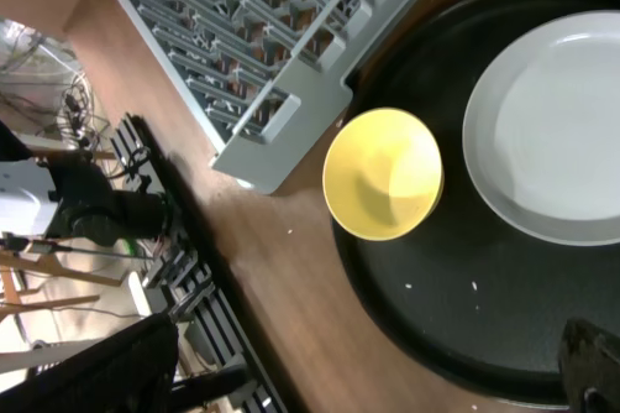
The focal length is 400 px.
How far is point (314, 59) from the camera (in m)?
0.390
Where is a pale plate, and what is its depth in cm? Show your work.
Location: (598, 126)
Endpoints: (597, 12), (597, 244)
Apparent size = 244 - 12 = 232 px
Real size ≈ 18.5 cm
Depth = focal length · real size / apparent size = 400 · 18.5 / 232 = 31.9 cm
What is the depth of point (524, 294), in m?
0.340
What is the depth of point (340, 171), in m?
0.404
